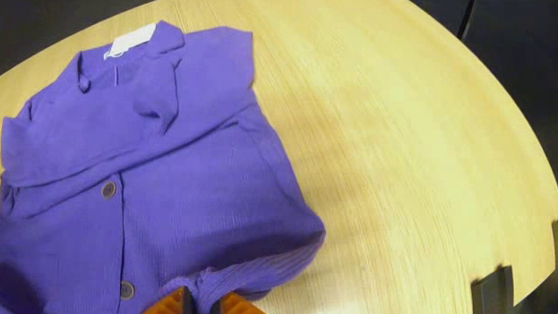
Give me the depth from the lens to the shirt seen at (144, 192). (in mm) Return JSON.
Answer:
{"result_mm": 267}
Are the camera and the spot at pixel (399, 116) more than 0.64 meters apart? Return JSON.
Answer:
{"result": false}
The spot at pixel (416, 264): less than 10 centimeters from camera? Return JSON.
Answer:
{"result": false}
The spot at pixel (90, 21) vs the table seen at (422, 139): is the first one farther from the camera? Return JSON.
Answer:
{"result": true}
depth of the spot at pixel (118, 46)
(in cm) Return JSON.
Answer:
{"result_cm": 41.0}
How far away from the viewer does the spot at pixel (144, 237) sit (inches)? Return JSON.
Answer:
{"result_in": 9.5}
